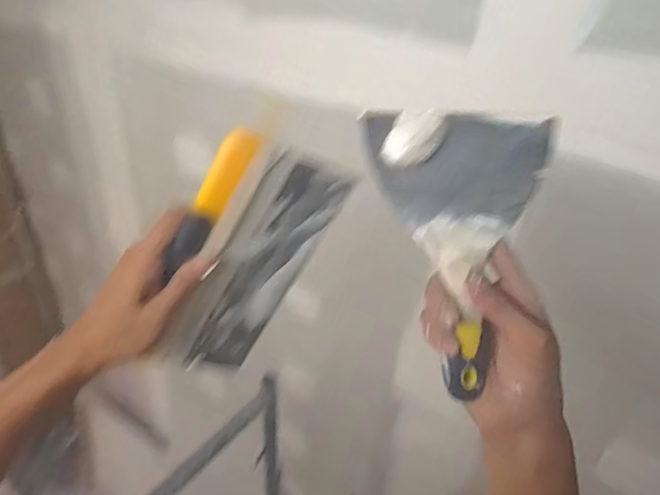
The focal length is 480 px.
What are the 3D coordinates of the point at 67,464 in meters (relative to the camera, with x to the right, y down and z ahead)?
(-1.220, 1.005, 2.208)

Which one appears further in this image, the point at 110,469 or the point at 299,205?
the point at 110,469

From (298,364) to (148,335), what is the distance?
131.1 cm

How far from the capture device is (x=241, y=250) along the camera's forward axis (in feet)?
1.38

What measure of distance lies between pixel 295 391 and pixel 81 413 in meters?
1.22

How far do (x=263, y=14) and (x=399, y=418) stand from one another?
3.981 feet

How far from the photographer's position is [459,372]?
0.34m

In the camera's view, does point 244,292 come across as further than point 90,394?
No

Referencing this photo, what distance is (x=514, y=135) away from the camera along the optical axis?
0.35 m

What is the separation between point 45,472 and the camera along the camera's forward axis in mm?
2186

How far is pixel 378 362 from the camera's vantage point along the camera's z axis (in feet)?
5.20

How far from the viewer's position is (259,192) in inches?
15.43

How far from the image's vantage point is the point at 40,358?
0.39m

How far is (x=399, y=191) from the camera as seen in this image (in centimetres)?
35.0

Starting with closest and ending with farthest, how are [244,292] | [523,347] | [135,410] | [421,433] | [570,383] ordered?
[523,347] < [244,292] < [570,383] < [421,433] < [135,410]

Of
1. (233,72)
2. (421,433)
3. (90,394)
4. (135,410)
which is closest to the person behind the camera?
(233,72)

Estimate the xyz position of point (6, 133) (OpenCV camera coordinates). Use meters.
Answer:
(-1.269, -0.447, 1.868)

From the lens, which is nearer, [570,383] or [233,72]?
[570,383]

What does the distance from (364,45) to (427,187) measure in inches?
25.14

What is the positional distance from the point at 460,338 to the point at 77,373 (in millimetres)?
302

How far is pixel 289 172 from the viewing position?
1.278 ft

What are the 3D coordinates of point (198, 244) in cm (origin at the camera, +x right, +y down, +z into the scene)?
(-11.1, -0.2, 39.9)

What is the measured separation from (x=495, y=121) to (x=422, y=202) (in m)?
0.08
